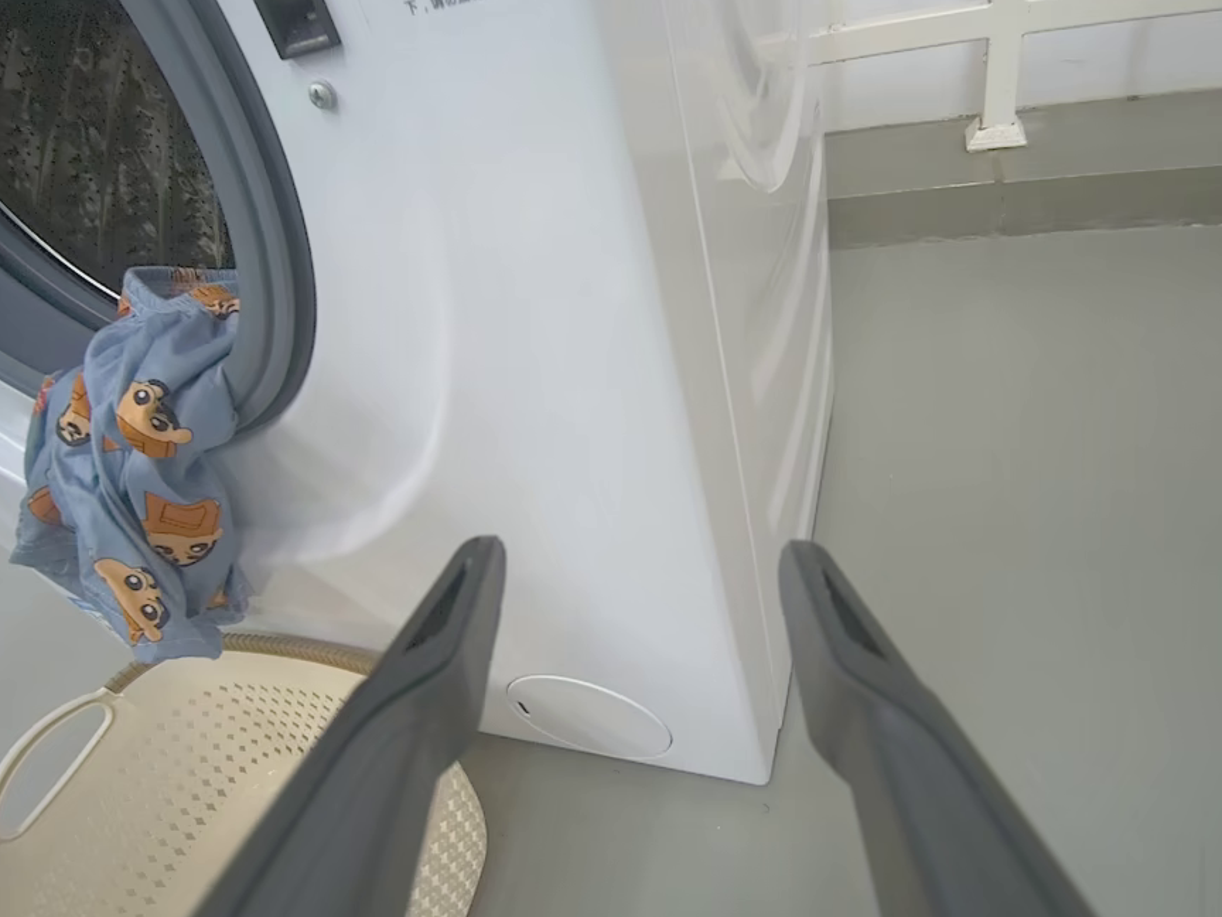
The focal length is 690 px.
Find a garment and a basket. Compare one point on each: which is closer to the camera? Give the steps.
Garment: pixel (140, 487), depth ~ 31.4 cm
Basket: pixel (140, 787), depth ~ 47.6 cm
Depths: 31.4 < 47.6
Answer: garment
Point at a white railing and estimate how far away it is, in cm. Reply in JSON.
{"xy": [997, 50], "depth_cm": 78.1}
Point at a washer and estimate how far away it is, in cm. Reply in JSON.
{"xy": [563, 292], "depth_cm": 20.2}
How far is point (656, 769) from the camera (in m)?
0.461
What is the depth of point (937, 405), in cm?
64.4
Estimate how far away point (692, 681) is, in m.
0.344
